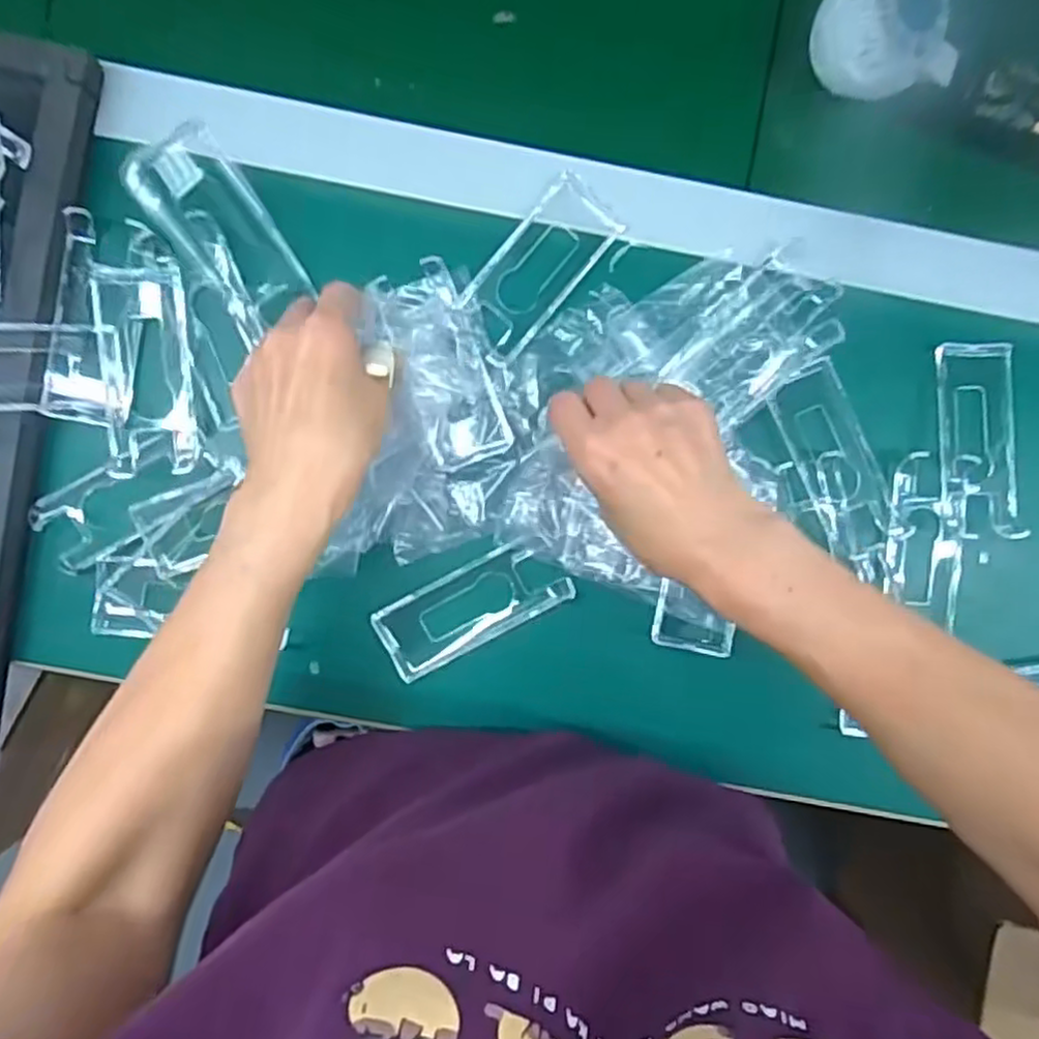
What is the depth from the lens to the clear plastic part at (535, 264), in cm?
40.4
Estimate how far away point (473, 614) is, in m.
0.41
